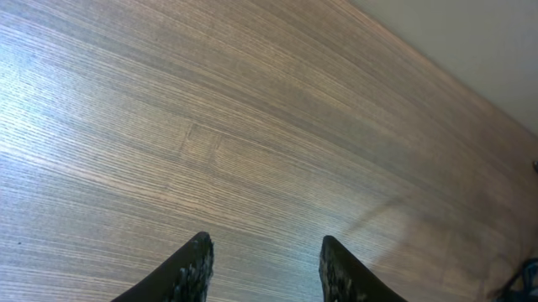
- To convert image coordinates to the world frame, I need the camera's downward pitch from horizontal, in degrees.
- 66°.
